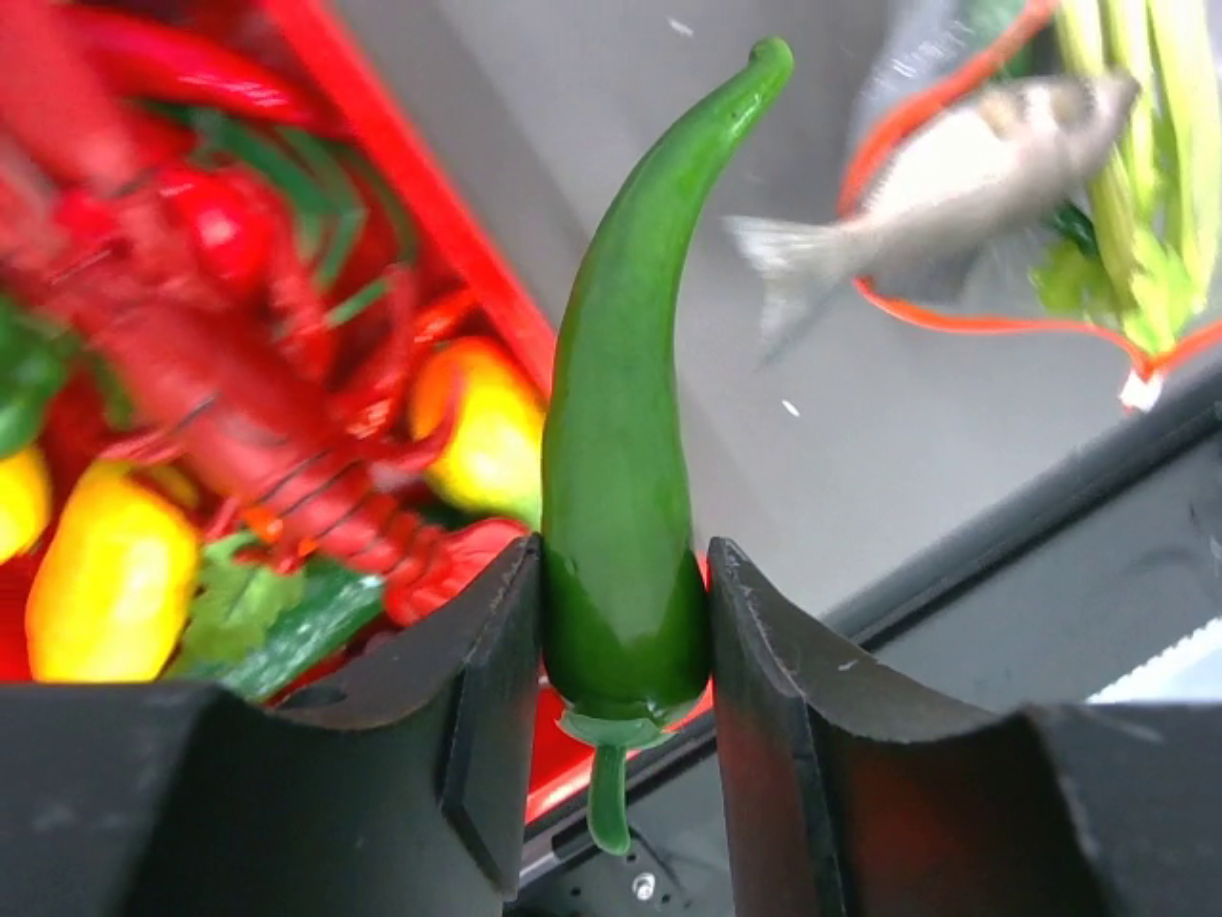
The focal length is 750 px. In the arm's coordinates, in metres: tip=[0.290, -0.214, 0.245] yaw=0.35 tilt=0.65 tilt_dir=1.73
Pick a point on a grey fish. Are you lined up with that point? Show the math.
Grey fish: pixel (995, 163)
Spot straight below the gripper: (625, 555)
Offset right in the image ≈ 0.160 m
Offset up in the image ≈ 0.096 m
Image right, in the arm's axes = (cos(yaw), sin(yaw)) = (cos(0.35), sin(0.35)) = (0.939, 0.343)
Image up, in the arm's axes = (-sin(yaw), cos(yaw)) = (-0.343, 0.939)
Move = offset right × image right + offset up × image up = 0.160 × (0.939, 0.343) + 0.096 × (-0.343, 0.939) = (0.117, 0.145) m
Target = tip + move = (0.290, -0.214) + (0.117, 0.145) = (0.407, -0.069) m
Length of the move = √(0.117² + 0.145²) = 0.186 m
Lined up (within 0.02 m)? 0.186 ≥ 0.02, so no
